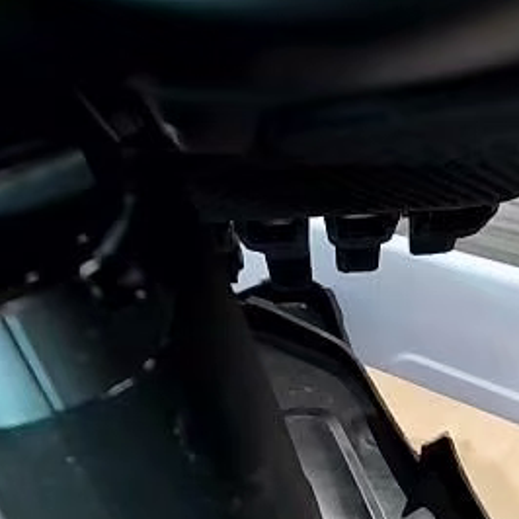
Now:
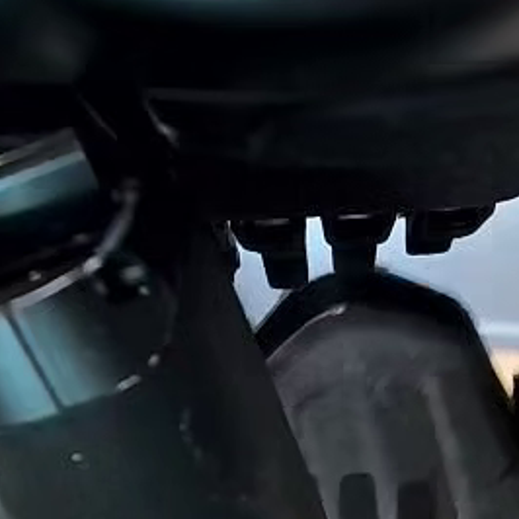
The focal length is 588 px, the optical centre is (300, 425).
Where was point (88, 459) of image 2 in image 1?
on the gripper
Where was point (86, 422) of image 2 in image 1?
on the gripper
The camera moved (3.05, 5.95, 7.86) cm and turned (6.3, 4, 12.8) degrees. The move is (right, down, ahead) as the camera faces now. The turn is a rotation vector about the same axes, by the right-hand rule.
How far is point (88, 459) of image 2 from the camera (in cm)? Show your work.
In image 1: it moves with the camera, so can't triangulate
Depth: about 5.7 cm
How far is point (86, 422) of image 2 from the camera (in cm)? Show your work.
In image 1: it moves with the camera, so can't triangulate
Depth: about 5.5 cm
